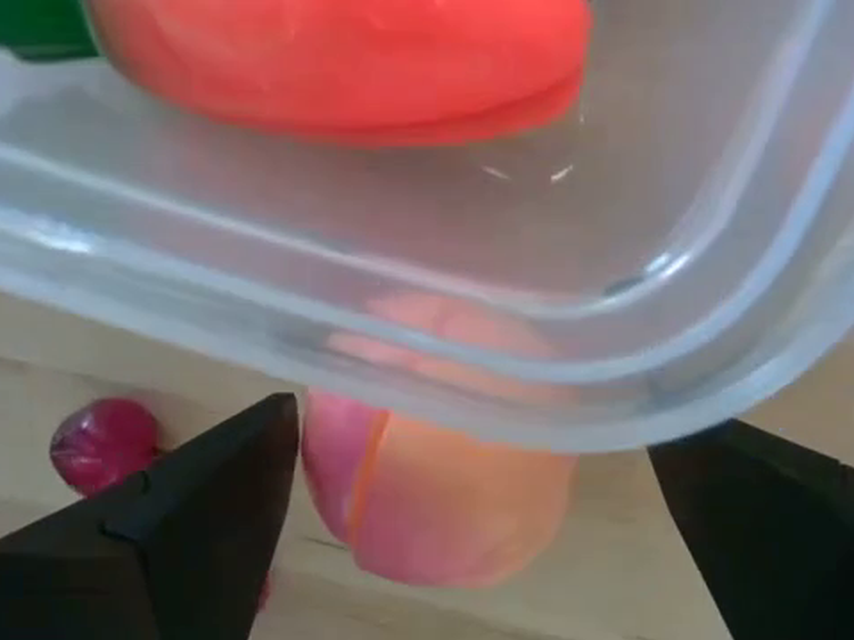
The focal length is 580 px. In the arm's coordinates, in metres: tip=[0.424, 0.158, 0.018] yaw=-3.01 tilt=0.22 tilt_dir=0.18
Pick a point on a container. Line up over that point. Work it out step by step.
Container: at (566, 286)
Where the gripper would land: (489, 418)
Offset right in the picture ≈ 0.013 m
Offset up in the picture ≈ 0.020 m
Picture right, in the arm's axes = (cos(yaw), sin(yaw)) = (cos(-3.01), sin(-3.01)) = (-0.991, -0.131)
Picture up, in the arm's axes = (-sin(yaw), cos(yaw)) = (0.131, -0.991)
Move = offset right × picture right + offset up × picture up = 0.013 × (-0.991, -0.131) + 0.020 × (0.131, -0.991) = (-0.010, -0.022) m
New position = tip + move = (0.424, 0.158) + (-0.010, -0.022) = (0.414, 0.136) m
Length of the move = √((-0.010)² + (-0.022)²) = 0.024 m
Lined up before moving (within 0.02 m)? 0.024 ≥ 0.02, so no
